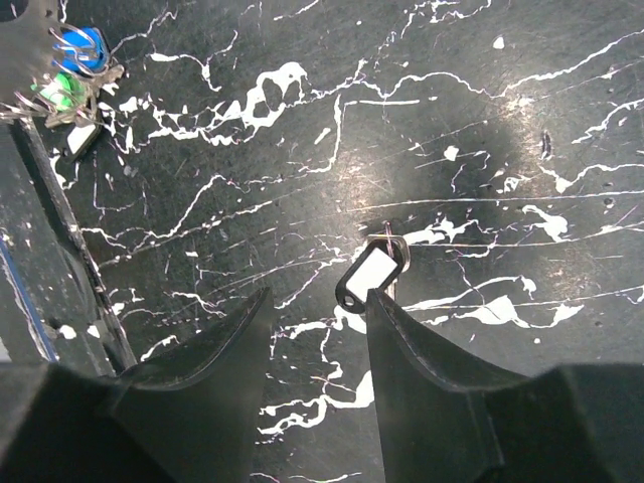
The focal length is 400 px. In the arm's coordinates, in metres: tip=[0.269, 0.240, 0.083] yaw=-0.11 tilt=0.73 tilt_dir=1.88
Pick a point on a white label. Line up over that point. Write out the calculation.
White label: pixel (376, 269)
Spot straight below the gripper: (362, 259)
Error right in the image ~ 0.009 m
Error up in the image ~ -0.004 m
Image right, in the arm's axes = (cos(yaw), sin(yaw)) = (cos(-0.11), sin(-0.11)) = (0.994, -0.110)
Image up, in the arm's axes = (-sin(yaw), cos(yaw)) = (0.110, 0.994)
Move = error right * image right + error up * image up = 0.009 * (0.994, -0.110) + (-0.004) * (0.110, 0.994) = (0.009, -0.005) m
Target = tip + move = (0.269, 0.240) + (0.009, -0.005) = (0.278, 0.235) m
Distance to move = sqrt(0.009**2 + (-0.005)**2) = 0.010 m
Lined up before the move (within 0.02 m)? 0.010 < 0.02, so yes
